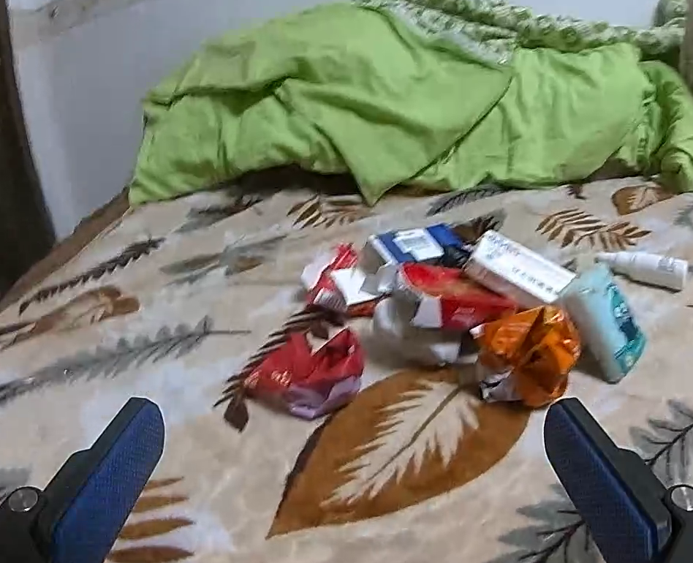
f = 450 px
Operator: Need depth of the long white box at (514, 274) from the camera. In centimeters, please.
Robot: 31.2 cm
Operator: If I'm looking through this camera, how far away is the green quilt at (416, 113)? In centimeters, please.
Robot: 63.7 cm
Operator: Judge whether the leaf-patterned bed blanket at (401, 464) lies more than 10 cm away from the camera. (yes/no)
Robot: yes
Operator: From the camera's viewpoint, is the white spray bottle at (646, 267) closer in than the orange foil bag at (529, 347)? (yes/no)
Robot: no
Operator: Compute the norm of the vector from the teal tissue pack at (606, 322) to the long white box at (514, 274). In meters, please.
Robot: 0.076 m
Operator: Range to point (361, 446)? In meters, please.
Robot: 0.252 m
